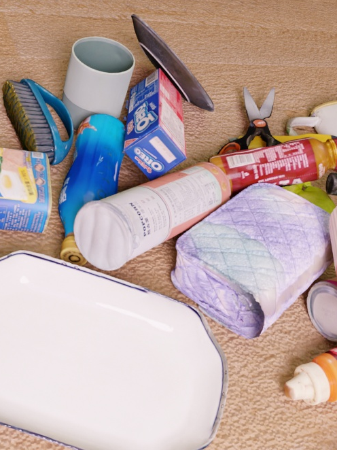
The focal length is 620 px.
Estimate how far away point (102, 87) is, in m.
0.793
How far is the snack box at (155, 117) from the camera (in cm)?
80.1
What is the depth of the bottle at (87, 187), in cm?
72.1
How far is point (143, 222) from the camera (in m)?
0.656
